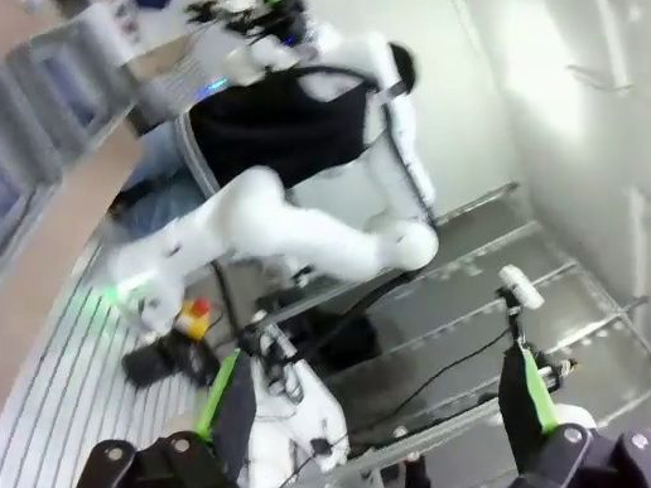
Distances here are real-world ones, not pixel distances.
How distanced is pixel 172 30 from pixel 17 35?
8.196 ft

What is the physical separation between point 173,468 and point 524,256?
3697mm

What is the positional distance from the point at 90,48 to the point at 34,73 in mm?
279

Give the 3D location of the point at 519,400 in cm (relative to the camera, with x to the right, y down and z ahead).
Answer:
(5.3, 4.4, 11.4)

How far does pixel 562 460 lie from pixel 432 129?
3855 mm

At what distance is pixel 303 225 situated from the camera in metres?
0.850

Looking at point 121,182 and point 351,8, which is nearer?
point 121,182

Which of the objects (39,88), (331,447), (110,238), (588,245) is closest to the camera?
(39,88)

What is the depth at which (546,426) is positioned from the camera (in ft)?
0.309

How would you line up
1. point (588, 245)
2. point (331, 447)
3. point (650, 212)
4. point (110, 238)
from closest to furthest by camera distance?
point (110, 238)
point (331, 447)
point (650, 212)
point (588, 245)

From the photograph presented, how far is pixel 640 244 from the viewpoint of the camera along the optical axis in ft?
7.324

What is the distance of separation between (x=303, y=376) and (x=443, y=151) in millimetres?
2899

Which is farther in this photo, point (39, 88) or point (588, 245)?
point (588, 245)

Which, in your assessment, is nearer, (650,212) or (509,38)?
(650,212)

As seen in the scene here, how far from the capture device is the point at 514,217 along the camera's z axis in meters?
3.789

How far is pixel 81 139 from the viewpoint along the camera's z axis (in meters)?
0.615

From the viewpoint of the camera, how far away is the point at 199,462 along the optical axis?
92 millimetres

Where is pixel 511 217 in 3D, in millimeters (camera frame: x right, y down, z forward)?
(1640, -234, 3804)

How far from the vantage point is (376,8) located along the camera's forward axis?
3.161 metres

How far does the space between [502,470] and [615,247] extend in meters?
1.598

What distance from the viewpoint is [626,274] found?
2.534 m

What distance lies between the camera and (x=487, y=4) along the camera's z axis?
276.1 cm

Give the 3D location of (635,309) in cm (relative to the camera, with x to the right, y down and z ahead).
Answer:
(205.1, 44.2, 252.8)
